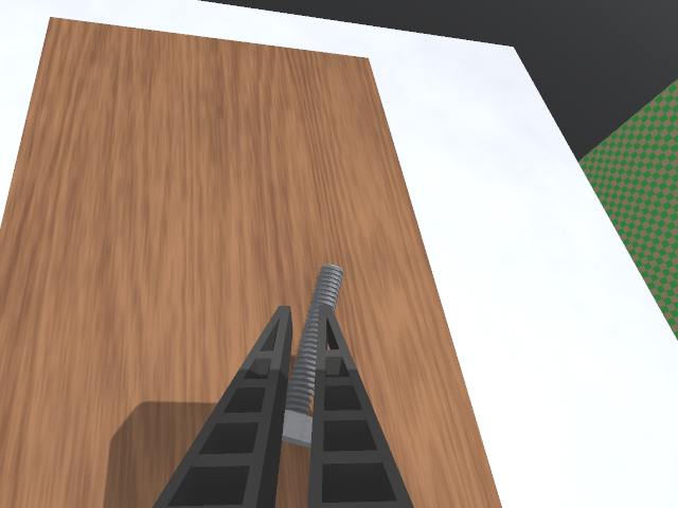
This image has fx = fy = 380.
<question>Does the bolt seen at column 306, row 361 fall at a range of less than 80 mm from the camera?</question>
<answer>No.</answer>
<question>What depth does the camera see the point at column 433, row 44 at? (Unit: millimetres) Digits only.</question>
<answer>333</answer>
<question>Less than 300 mm from the camera: is that where the point at column 131, row 221 is?</question>
<answer>Yes.</answer>
